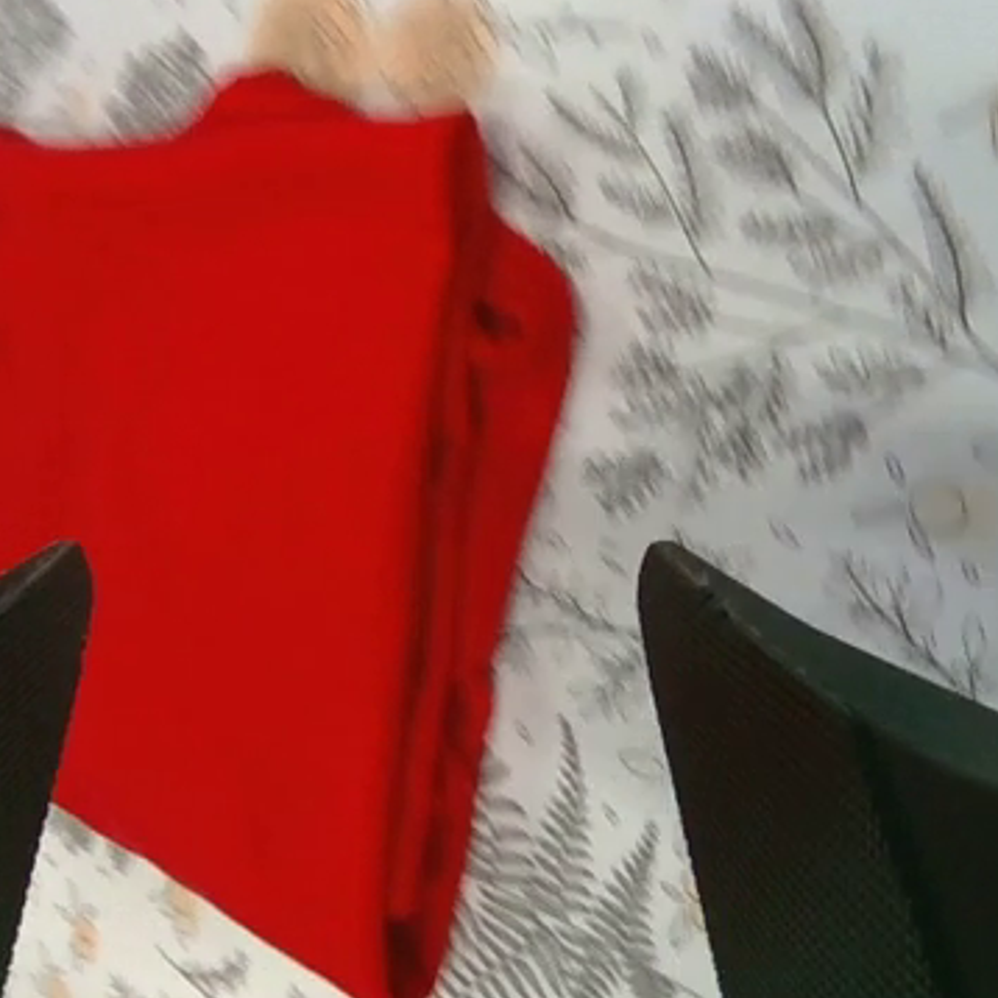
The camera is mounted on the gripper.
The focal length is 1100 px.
[request] How far apart are the fingertips and the red cloth @ 249,355? Round it.
[reply] 13 cm
